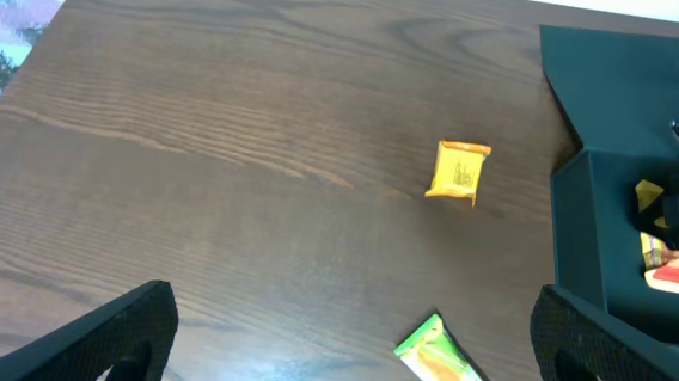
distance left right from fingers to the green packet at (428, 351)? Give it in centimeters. right 7.7 centimeters
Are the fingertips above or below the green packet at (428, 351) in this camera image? above
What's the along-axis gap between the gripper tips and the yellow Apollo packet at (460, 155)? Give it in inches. 13.6 inches
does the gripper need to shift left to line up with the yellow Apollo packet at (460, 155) no
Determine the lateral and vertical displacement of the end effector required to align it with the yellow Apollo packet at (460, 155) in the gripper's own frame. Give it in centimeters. right 12.9 centimeters and down 11.8 centimeters
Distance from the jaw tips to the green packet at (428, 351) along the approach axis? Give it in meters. 0.192 meters
